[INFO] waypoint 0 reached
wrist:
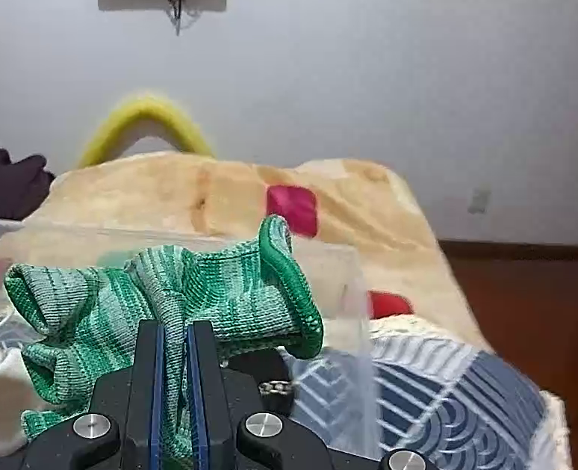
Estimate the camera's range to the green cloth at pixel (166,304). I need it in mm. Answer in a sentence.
The green cloth at pixel (166,304) has a depth from the camera of 114 mm.
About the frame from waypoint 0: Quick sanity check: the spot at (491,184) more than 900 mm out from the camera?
Yes.
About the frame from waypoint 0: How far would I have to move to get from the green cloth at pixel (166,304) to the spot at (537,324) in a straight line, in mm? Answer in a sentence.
From the green cloth at pixel (166,304) to the spot at (537,324) it is 1783 mm.
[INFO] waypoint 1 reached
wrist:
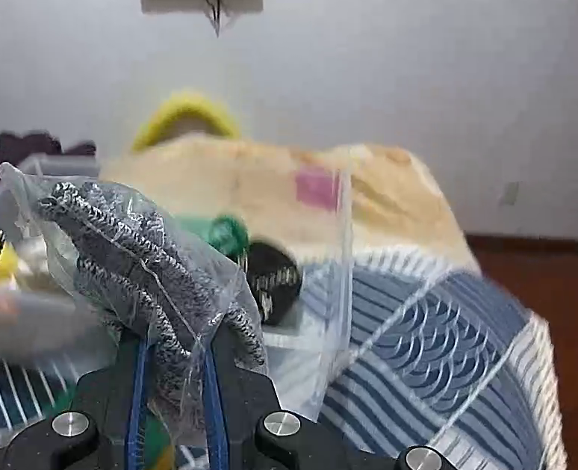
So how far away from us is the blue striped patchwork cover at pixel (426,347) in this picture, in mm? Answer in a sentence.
In camera coordinates, the blue striped patchwork cover at pixel (426,347) has a depth of 269 mm.
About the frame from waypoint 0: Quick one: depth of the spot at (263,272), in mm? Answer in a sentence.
The range from the camera to the spot at (263,272) is 127 mm.
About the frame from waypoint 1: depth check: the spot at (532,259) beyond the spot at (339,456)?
Yes.
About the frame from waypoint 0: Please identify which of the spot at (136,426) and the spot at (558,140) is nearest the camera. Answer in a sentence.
Of the two, the spot at (136,426) and the spot at (558,140), the one nearest the camera is the spot at (136,426).
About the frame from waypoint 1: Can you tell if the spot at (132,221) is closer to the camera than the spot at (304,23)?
Yes.
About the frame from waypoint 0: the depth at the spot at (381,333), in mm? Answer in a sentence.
The camera sees the spot at (381,333) at a depth of 298 mm.
